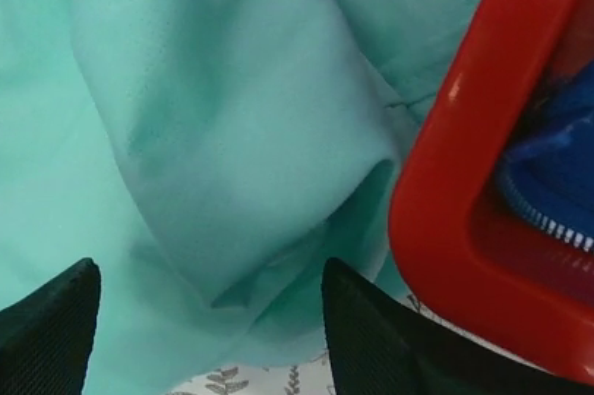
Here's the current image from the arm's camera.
Measured from the camera, is the mint fabric at pixel (152, 57) closer or farther than the red tray at pixel (588, 321)? Answer: farther
Is the mint fabric at pixel (152, 57) to the left or right of the gripper in the image? Answer: left
Looking at this shot, is the red tray at pixel (588, 321) on the right side of the fingertips? Answer: yep
Picture-wise, does getting the red tray at pixel (588, 321) to the mint fabric at pixel (152, 57) require moving it down or up? Answer: up
